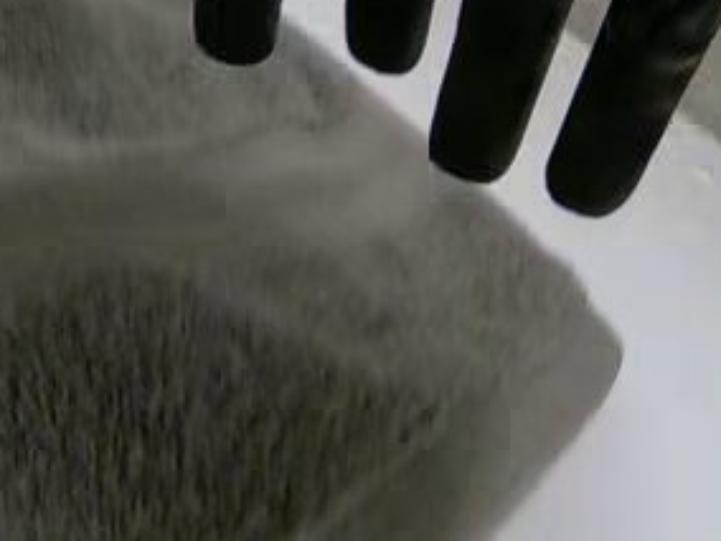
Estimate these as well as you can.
**what depth is the spot at pixel (661,186) at
(A) 244 millimetres
(B) 522 millimetres**
(B) 522 millimetres

**Depth of the spot at pixel (663,199) from the viewer?
(A) 513 millimetres
(B) 300 millimetres**
(A) 513 millimetres

**How far away from the viewer does the spot at pixel (641,509) sit?
(A) 1275 millimetres
(B) 669 millimetres
(C) 2430 millimetres
(D) 351 millimetres**
(D) 351 millimetres

**Given the spot at pixel (79,156) and the spot at pixel (658,402), return the one farther from the camera.
(A) the spot at pixel (79,156)
(B) the spot at pixel (658,402)**
(B) the spot at pixel (658,402)

